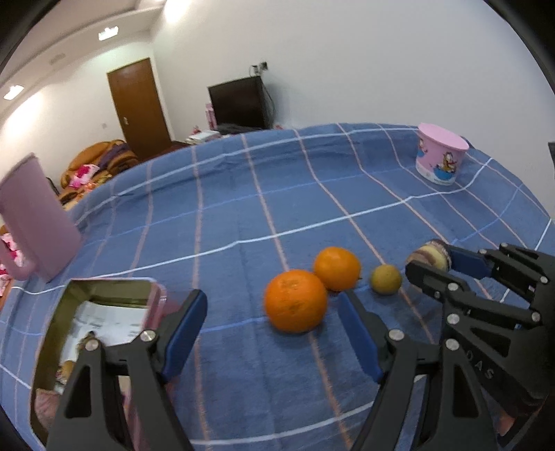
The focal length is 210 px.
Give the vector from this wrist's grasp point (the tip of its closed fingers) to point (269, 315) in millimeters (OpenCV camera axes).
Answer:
(-1, 19, 10)

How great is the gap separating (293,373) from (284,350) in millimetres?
19

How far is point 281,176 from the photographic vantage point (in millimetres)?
314

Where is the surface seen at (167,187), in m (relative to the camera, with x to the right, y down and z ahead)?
(-0.171, -0.081, 0.312)

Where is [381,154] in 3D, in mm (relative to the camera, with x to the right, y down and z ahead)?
(197, -150, 325)

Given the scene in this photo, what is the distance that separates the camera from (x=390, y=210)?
23.3 centimetres

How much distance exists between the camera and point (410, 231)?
0.659 feet

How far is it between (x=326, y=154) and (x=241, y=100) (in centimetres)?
147.5

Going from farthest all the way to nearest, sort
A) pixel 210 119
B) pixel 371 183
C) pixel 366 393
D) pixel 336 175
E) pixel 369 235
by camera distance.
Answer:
1. pixel 210 119
2. pixel 336 175
3. pixel 371 183
4. pixel 369 235
5. pixel 366 393

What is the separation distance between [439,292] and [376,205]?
0.557 ft

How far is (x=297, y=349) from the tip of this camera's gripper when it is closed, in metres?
0.050

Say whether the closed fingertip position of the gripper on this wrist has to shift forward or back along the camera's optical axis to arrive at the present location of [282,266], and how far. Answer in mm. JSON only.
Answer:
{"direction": "forward", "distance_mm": 66}

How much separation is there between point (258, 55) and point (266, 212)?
1.627 metres

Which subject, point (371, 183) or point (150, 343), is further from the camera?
point (371, 183)

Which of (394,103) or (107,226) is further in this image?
(394,103)

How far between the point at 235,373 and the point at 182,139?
405.8 cm

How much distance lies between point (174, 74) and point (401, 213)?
11.790 ft

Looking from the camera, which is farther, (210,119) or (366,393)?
(210,119)

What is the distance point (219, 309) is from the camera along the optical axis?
169mm

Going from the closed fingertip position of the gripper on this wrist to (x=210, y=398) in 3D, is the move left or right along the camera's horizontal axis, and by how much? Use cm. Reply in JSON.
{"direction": "left", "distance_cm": 4.2}

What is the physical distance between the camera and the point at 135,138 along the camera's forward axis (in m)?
3.090

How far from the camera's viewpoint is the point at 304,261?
197 millimetres

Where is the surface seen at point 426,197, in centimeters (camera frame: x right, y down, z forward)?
(22.5, -5.7, 24.3)

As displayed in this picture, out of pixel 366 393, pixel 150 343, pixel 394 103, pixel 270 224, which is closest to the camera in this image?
pixel 150 343

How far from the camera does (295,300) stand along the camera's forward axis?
132 mm

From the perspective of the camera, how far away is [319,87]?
3.369 feet

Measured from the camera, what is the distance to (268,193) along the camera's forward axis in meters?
0.295
